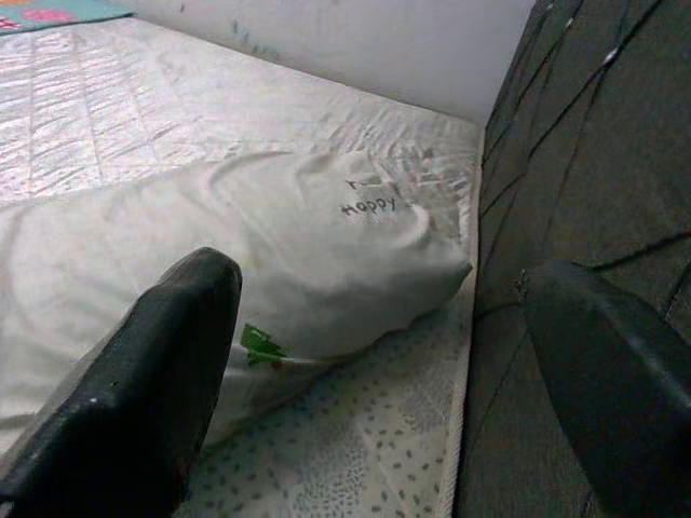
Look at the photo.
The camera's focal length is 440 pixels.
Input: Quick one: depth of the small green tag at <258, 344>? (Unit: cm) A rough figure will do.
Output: The depth is 36 cm.
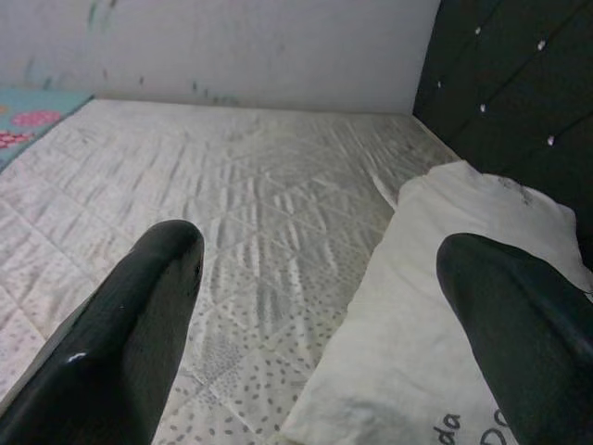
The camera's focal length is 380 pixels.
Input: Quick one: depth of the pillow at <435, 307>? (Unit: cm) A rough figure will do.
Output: The depth is 42 cm.
